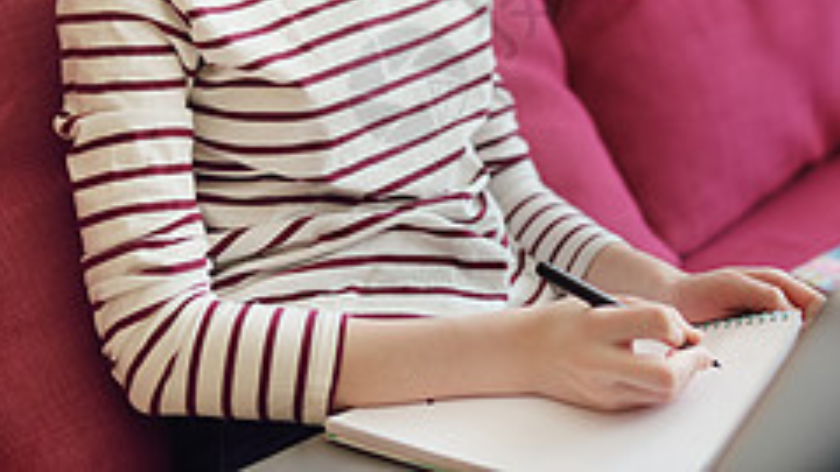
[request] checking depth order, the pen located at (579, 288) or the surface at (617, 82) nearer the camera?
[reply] The pen located at (579, 288).
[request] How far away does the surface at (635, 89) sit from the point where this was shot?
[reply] Roughly 228 cm.
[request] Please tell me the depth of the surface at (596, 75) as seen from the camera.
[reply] Roughly 228 cm.
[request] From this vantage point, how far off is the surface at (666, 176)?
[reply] Roughly 226 cm.
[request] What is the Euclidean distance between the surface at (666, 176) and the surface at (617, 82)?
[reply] Roughly 10 cm.
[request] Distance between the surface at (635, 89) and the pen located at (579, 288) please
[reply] Roughly 60 cm.
